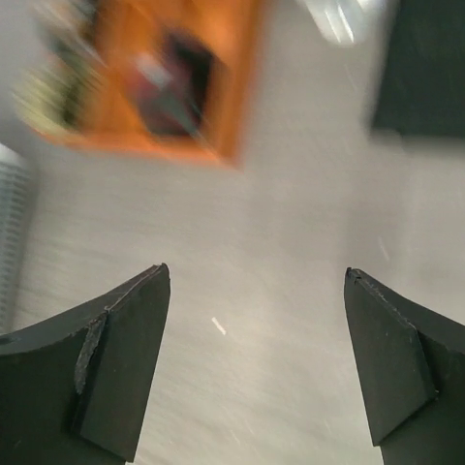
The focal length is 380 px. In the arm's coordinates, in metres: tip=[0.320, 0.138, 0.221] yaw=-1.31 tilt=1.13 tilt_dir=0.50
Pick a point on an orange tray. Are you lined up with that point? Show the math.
Orange tray: at (226, 24)
Where the gripper would land if lowered vertically: (362, 294)
Error right in the image ≈ -0.125 m
Error up in the image ≈ 0.290 m
Image right, in the arm's axes = (cos(yaw), sin(yaw)) = (cos(-1.31), sin(-1.31)) = (0.258, -0.966)
Image up, in the arm's axes = (-sin(yaw), cos(yaw)) = (0.966, 0.258)
Move = error right × image right + error up × image up = -0.125 × (0.258, -0.966) + 0.290 × (0.966, 0.258) = (0.248, 0.196) m
Target = tip + move = (0.320, 0.138) + (0.248, 0.196) = (0.568, 0.334) m
Length of the move = √(0.248² + 0.196²) = 0.316 m
Lined up (within 0.02 m)? 0.316 ≥ 0.02, so no
